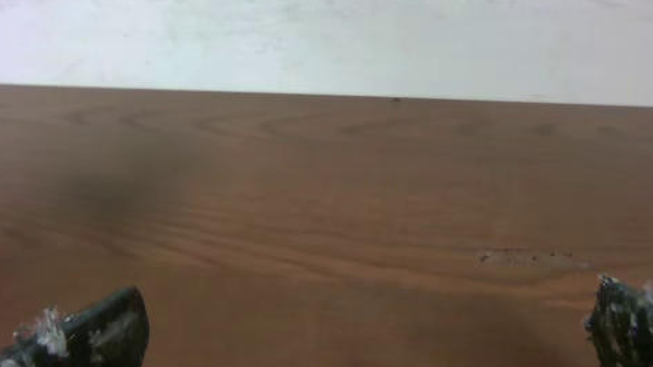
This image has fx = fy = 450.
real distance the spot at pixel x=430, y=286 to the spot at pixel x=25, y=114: 24.7 in
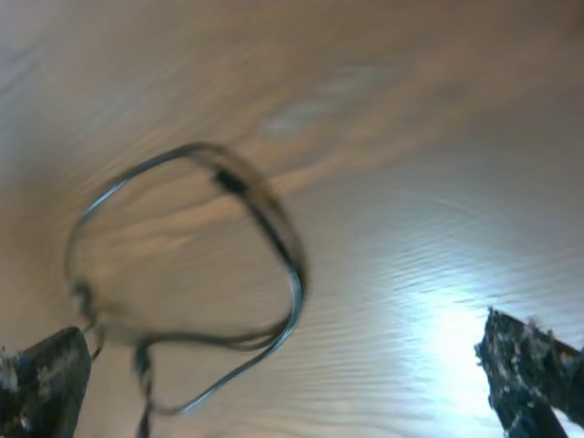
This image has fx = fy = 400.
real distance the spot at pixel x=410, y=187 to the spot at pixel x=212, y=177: 5.5 in
